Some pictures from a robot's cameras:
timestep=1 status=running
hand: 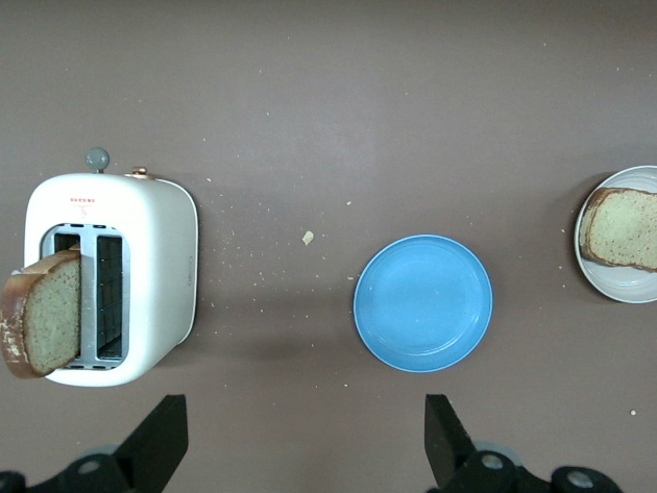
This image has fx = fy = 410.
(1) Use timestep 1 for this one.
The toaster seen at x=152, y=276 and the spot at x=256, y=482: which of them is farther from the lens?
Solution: The spot at x=256, y=482.
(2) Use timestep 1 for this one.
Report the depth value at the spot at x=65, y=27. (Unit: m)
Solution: About 0.535 m.
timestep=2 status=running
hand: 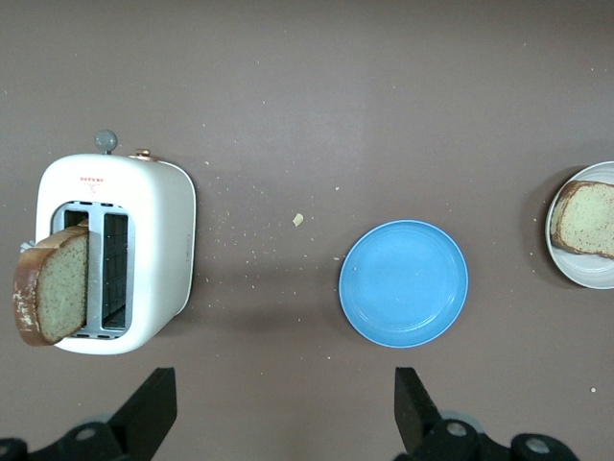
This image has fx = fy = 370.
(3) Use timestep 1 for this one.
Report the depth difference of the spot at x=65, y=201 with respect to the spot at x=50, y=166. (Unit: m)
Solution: About -0.153 m.
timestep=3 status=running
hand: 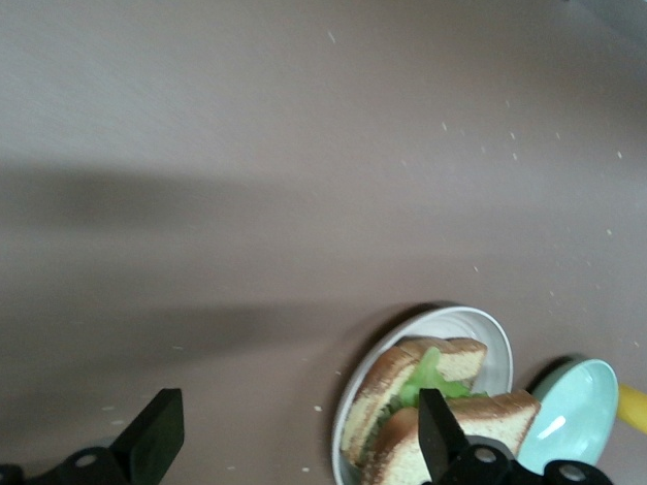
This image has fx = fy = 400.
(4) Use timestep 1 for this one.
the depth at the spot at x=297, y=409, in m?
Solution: About 0.597 m.
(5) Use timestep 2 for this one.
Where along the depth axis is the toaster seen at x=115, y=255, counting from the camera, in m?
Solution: About 0.436 m.
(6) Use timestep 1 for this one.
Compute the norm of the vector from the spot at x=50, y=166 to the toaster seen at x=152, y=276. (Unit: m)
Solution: About 0.277 m.
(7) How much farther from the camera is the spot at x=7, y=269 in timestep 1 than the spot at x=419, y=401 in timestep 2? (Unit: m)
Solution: 0.440 m.
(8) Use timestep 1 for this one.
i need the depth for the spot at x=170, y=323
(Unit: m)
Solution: About 0.473 m.
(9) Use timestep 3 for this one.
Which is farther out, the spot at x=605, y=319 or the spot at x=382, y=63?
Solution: The spot at x=605, y=319.
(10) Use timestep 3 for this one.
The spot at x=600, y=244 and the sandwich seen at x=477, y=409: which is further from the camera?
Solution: The spot at x=600, y=244.
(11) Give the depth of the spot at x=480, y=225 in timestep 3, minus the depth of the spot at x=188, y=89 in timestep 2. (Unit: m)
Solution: -0.173 m.
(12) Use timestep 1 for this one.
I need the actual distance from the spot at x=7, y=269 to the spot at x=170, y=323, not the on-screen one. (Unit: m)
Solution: About 0.281 m.
